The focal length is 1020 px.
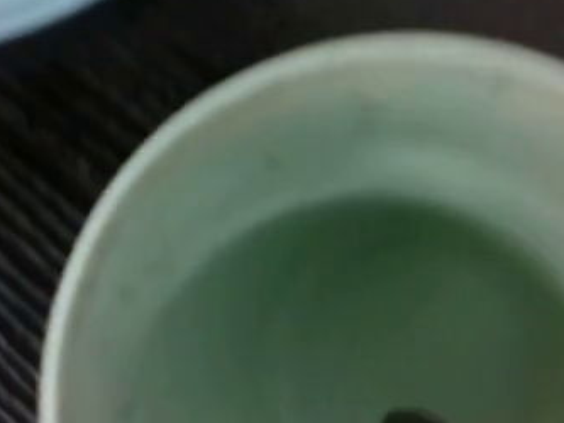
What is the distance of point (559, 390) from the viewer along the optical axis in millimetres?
164

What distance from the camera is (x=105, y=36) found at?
214mm

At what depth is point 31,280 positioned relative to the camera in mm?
212

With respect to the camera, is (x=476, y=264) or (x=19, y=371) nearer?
(x=476, y=264)

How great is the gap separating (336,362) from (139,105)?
0.249 ft

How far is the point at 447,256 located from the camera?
0.169 metres

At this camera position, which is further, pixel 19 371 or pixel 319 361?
pixel 19 371

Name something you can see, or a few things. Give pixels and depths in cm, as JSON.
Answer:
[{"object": "cup", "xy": [334, 296], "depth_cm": 16.9}]

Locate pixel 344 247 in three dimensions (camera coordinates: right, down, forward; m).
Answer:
(0.010, 0.006, 0.169)

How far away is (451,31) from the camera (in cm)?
20.7

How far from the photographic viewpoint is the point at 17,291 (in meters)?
0.212

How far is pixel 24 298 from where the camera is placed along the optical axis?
0.695ft

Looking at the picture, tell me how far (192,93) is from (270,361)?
6.9cm

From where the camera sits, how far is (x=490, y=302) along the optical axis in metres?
0.167

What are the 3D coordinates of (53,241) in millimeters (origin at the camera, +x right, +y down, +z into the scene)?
(-48, 6, 213)

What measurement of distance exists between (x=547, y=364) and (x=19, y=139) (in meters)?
0.117
